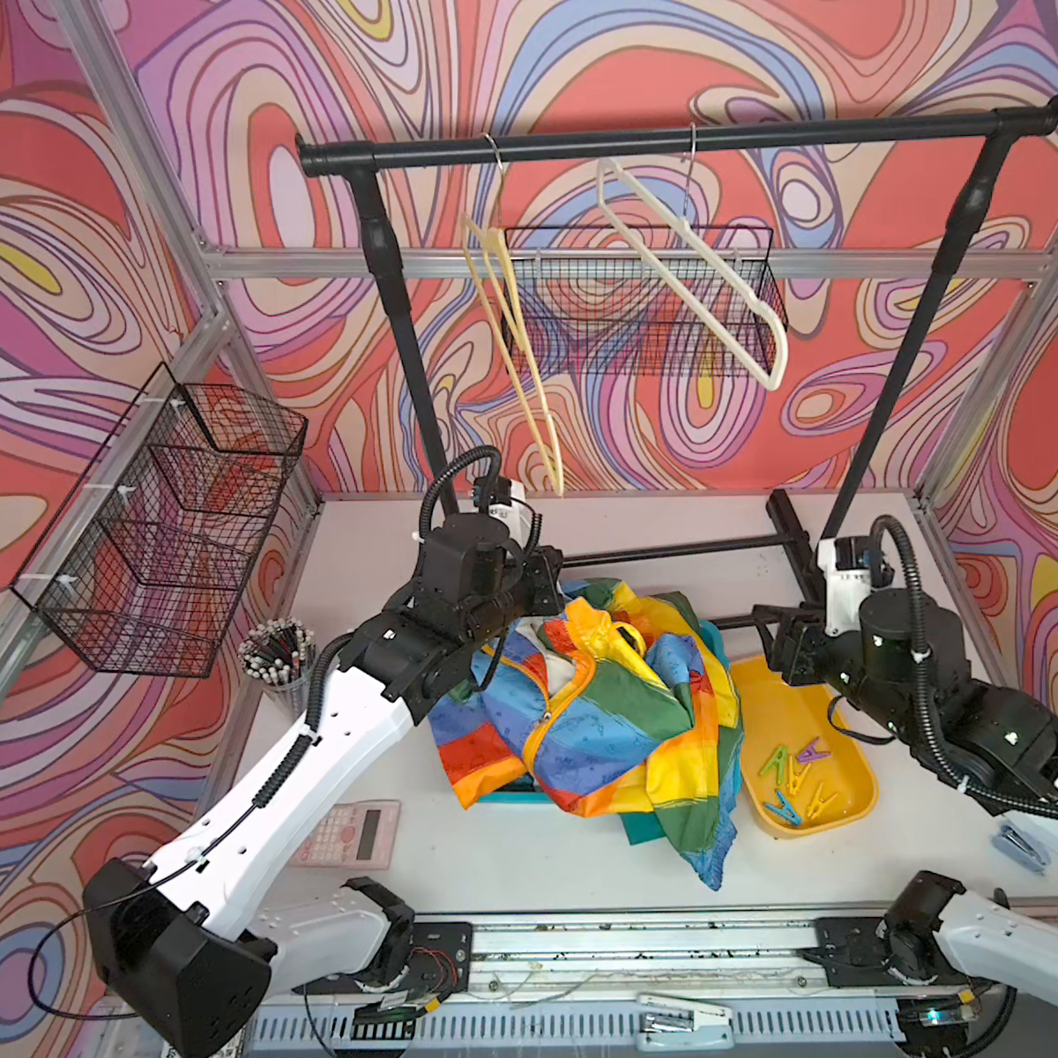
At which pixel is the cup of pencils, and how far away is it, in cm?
(262, 649), 82.3 cm
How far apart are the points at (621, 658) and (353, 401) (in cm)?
72.3
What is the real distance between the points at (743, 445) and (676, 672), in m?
0.645
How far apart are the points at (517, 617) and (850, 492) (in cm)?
55.3
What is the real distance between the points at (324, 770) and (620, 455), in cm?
86.5
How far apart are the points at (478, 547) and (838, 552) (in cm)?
33.0
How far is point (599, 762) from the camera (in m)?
0.688
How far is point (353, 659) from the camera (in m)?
0.500
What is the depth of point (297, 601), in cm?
109.2
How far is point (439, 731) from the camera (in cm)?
78.3
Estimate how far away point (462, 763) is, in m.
0.749
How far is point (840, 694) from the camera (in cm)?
57.1
